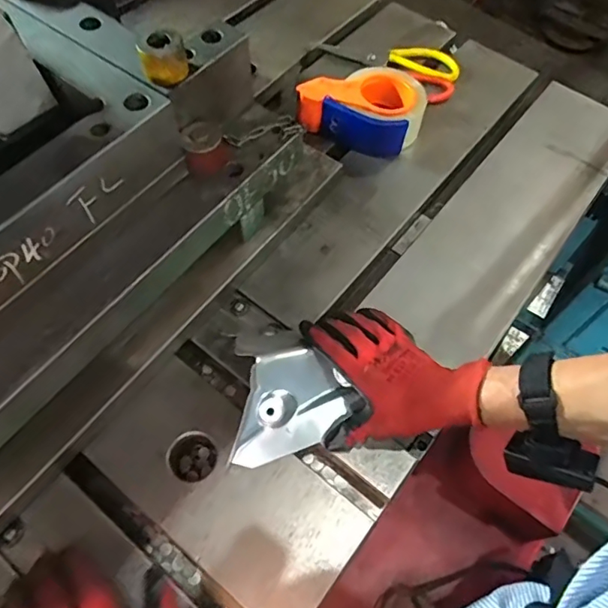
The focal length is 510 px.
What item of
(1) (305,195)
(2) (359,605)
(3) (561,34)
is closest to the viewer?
(2) (359,605)

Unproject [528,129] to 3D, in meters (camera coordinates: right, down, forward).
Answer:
(0.320, -0.249, 0.717)

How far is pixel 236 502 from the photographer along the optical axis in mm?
485

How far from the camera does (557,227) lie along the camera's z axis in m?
0.643

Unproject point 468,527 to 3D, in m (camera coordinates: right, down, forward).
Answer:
(0.181, 0.245, 0.561)

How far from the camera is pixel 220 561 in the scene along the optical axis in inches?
18.06

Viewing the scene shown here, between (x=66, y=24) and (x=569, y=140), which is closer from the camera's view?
(x=66, y=24)

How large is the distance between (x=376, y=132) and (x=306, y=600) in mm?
535

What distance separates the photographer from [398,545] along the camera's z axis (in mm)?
551

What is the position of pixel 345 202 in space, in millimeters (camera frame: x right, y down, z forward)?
(55, -133, 667)

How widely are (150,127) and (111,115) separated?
31 mm

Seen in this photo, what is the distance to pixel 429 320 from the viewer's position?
598mm

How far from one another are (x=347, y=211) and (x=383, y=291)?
0.407 ft

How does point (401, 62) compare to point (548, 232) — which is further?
point (401, 62)

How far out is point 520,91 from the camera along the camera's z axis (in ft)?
2.496

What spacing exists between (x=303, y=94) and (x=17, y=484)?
538 millimetres

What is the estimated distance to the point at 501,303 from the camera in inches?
24.12

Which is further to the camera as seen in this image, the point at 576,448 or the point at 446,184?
the point at 446,184

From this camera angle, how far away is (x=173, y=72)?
44.6 cm

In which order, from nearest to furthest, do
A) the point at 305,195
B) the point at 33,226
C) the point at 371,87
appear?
the point at 33,226, the point at 305,195, the point at 371,87

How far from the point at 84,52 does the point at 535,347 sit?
0.817 metres

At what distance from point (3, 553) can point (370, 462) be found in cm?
33.8

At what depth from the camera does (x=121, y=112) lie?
42.6 centimetres
